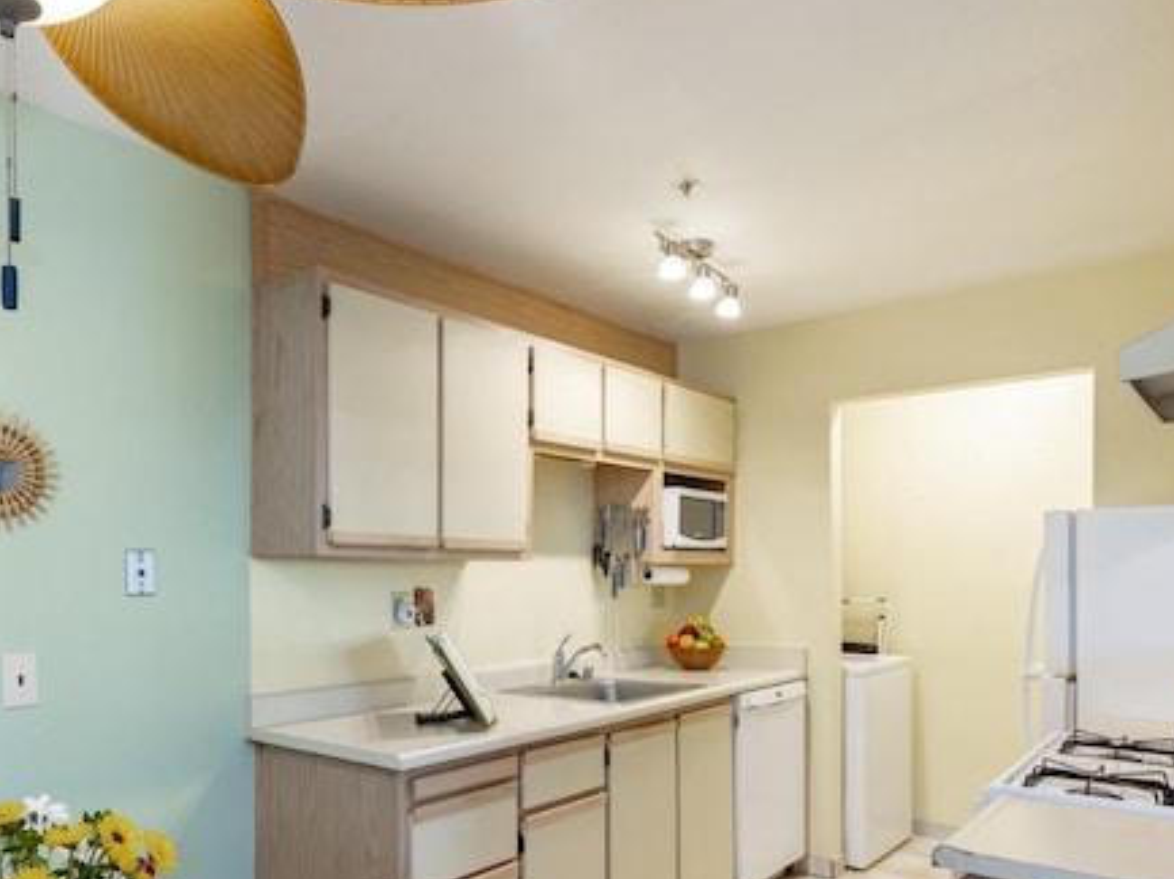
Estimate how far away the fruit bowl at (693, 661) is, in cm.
386.3
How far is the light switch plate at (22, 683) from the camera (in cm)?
207.0
